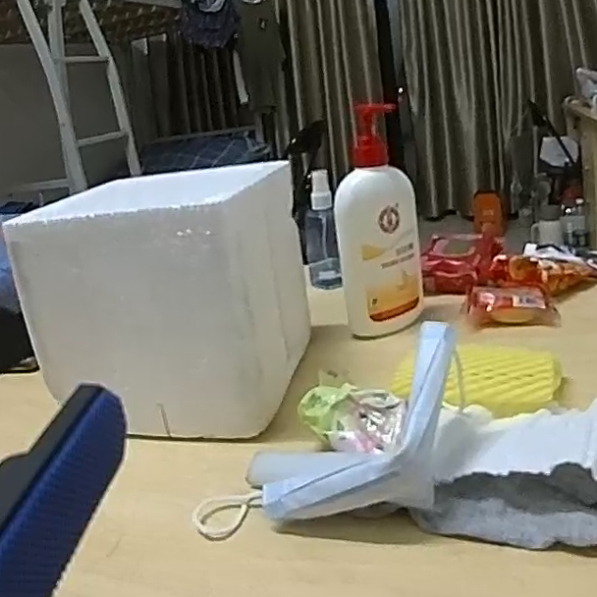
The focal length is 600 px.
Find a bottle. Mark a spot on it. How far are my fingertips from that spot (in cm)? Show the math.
Where the fingertips would meet: at (379, 382), depth ≈ 12.9 cm
Bottle: at (375, 251), depth ≈ 50.9 cm
Ahead = object depth - fingertip depth = 50.9 - 12.9 = 38.0 cm
Right of the fingertips ≈ 0.0 cm
Down from the fingertips ≈ -0.7 cm
Distance = sqrt(ahead^2 + right^2 + down^2) = sqrt(38.0^2 + 0.0^2 + (-0.7)^2) = 38.0 cm
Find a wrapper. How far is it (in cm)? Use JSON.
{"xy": [330, 403], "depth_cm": 34.2}
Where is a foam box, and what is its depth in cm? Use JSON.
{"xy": [163, 299], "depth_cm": 35.7}
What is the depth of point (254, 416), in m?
0.374
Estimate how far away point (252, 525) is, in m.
0.293
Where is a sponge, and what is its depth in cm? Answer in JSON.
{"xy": [495, 373], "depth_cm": 38.0}
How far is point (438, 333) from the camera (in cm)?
31.8
